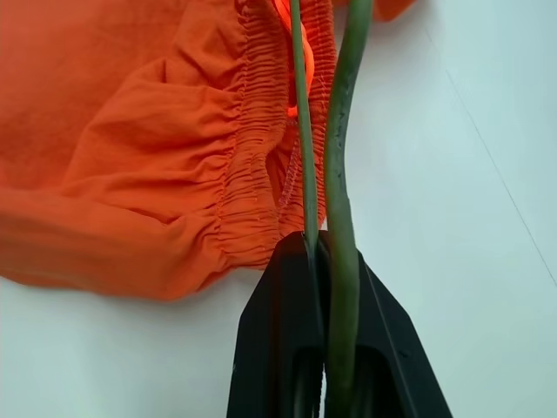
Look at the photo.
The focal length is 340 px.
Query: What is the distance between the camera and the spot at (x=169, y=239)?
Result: 12.2 cm.
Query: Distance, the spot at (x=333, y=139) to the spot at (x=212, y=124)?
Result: 8.2 cm.
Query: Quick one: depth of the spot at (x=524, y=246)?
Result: 27.6 cm.
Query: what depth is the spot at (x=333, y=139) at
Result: 6.6 cm.
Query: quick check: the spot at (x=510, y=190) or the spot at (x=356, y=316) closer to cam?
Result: The spot at (x=356, y=316).
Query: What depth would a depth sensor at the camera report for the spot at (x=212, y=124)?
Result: 13.6 cm.
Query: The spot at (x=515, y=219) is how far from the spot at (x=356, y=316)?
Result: 28.7 cm.
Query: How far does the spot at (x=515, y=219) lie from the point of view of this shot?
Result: 28.2 cm.
